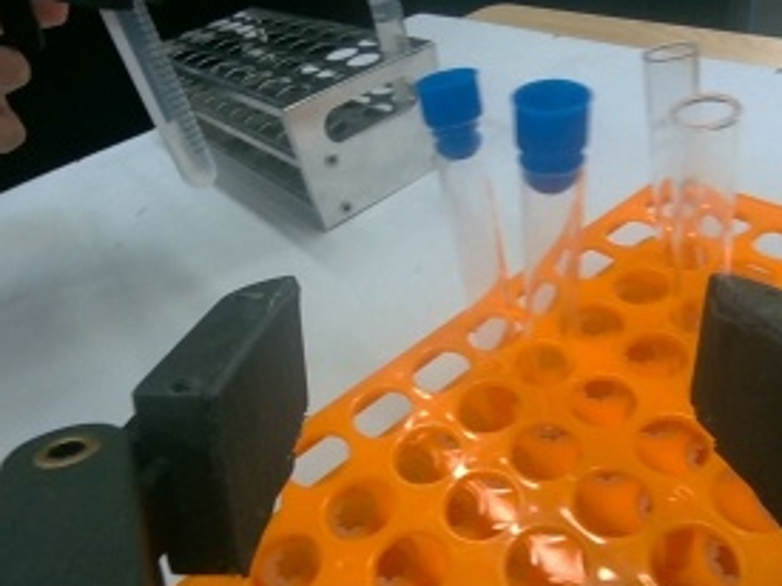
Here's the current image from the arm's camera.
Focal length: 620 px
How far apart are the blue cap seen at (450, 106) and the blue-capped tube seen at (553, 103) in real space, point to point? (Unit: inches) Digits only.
1.4
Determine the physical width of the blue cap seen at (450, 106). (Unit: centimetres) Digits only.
1.4
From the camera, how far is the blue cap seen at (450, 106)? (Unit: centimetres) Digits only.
15.4
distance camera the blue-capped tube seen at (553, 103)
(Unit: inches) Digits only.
4.9
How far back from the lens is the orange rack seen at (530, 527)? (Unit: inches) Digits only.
5.8
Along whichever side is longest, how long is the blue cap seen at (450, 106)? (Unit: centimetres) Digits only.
2.1
